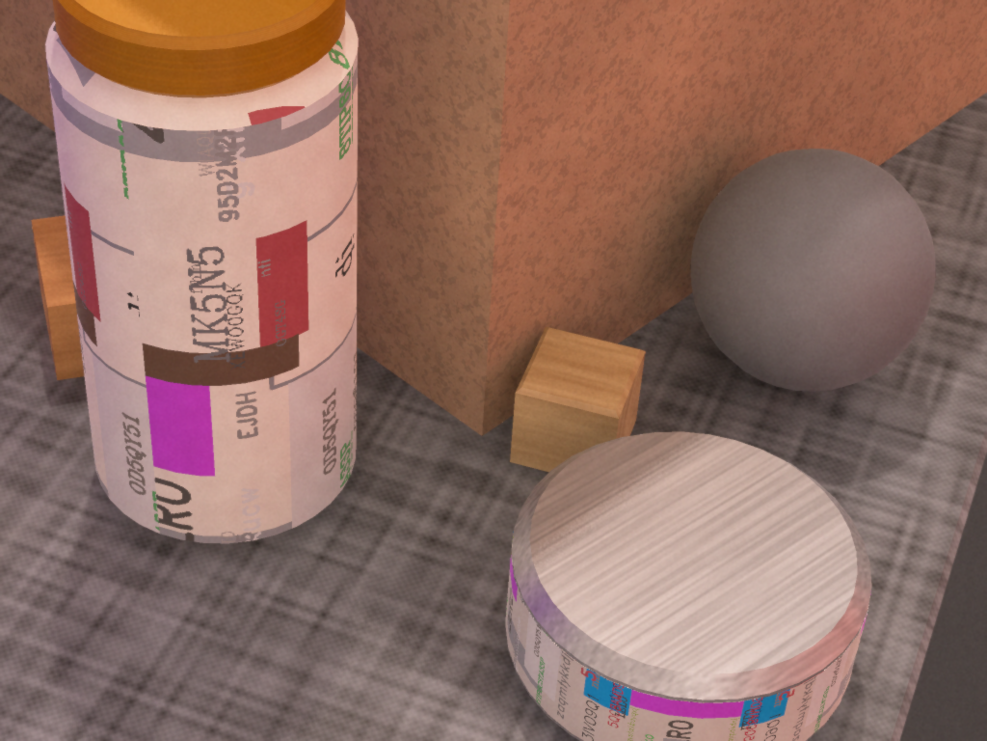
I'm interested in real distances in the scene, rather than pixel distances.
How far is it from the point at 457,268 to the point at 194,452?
8.5 cm

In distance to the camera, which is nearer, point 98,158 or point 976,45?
point 98,158

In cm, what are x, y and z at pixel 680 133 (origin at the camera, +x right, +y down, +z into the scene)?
(5.1, -6.4, 53.7)

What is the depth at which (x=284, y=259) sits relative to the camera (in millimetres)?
444

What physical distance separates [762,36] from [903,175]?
0.382ft

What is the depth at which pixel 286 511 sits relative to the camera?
19.60 inches

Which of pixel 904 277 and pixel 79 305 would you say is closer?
pixel 79 305

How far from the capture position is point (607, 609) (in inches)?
17.71

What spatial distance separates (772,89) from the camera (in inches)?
22.15

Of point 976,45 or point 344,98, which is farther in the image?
point 976,45

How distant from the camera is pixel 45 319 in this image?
0.567 metres

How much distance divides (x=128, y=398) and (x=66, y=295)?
73mm

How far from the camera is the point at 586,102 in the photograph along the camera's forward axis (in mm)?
494

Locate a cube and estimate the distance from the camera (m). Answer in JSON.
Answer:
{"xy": [573, 397], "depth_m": 0.512}

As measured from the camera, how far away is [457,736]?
46.5 centimetres

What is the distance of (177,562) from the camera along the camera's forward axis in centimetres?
50.1

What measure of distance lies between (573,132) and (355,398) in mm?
87

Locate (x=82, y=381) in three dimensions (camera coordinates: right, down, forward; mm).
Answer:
(-114, 3, 548)
